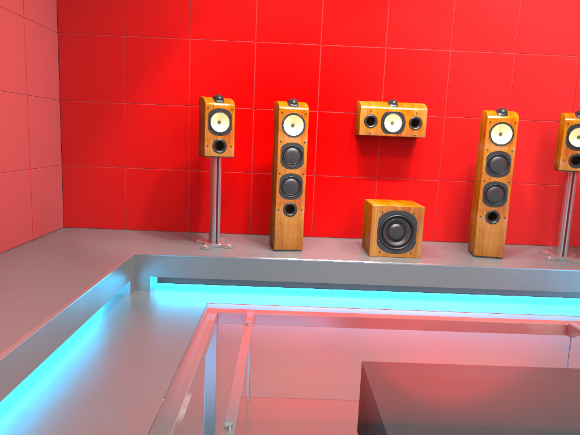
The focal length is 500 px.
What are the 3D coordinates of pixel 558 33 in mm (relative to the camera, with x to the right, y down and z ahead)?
(2054, -1408, 3847)

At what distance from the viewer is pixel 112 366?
88.7 inches

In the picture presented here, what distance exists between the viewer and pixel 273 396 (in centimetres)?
70

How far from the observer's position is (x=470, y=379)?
78cm

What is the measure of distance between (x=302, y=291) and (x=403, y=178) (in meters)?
1.29

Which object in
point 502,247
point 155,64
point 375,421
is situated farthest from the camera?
point 155,64

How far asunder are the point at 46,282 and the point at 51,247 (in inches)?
32.9

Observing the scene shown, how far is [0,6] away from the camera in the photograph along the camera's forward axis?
3043 millimetres

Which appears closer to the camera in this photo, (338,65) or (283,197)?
(283,197)

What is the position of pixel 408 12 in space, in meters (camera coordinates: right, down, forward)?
(0.90, -1.55, 3.81)

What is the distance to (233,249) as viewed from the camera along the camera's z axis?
352cm

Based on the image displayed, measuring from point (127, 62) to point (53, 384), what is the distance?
2600mm

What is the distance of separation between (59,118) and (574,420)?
158 inches

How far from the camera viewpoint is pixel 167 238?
3805 millimetres

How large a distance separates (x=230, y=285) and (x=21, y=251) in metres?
1.36

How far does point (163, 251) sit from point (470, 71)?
8.76ft

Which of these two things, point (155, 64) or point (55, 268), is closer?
point (55, 268)

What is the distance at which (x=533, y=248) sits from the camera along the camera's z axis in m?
3.99

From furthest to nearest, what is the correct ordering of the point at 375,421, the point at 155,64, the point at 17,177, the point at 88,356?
the point at 155,64 > the point at 17,177 > the point at 88,356 > the point at 375,421

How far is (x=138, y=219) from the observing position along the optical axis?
4039 millimetres

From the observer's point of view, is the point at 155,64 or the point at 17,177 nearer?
the point at 17,177

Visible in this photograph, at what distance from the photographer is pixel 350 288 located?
3.54 metres

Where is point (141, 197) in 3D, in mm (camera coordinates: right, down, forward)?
(-1184, -156, 4014)
